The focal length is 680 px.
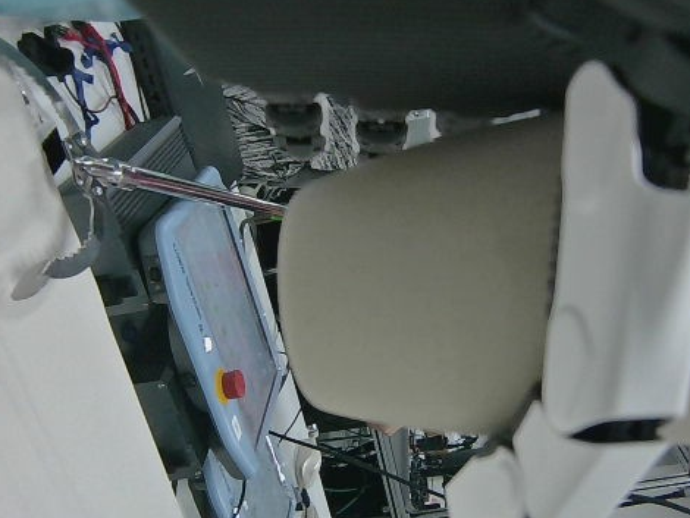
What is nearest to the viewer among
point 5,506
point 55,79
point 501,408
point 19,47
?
point 501,408

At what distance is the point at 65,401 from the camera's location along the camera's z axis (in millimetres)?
448

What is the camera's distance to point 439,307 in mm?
104

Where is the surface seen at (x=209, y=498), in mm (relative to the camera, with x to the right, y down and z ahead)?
(-157, 277, 787)

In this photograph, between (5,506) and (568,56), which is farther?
(5,506)

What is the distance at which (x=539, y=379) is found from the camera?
0.10 metres

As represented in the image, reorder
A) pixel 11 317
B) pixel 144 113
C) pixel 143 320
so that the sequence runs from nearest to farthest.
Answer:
pixel 11 317
pixel 143 320
pixel 144 113

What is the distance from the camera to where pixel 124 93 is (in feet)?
2.66

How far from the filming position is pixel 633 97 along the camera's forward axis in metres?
0.07

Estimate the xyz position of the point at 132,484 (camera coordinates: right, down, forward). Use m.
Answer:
(-0.158, 0.169, 0.510)

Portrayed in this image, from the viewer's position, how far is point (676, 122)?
7.1 centimetres

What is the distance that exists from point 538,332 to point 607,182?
3.0 centimetres

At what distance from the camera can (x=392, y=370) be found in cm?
11.0

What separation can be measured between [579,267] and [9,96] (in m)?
0.45

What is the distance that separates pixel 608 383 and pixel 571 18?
0.04m

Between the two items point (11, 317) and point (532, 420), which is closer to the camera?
point (532, 420)

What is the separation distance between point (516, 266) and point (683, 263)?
27 millimetres

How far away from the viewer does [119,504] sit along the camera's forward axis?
1.599 feet

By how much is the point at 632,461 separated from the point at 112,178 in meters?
0.47

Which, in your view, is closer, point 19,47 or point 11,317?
point 11,317

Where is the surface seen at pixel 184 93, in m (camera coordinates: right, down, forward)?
(-0.212, -0.220, 0.923)

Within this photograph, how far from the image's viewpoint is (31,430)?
1.345 ft
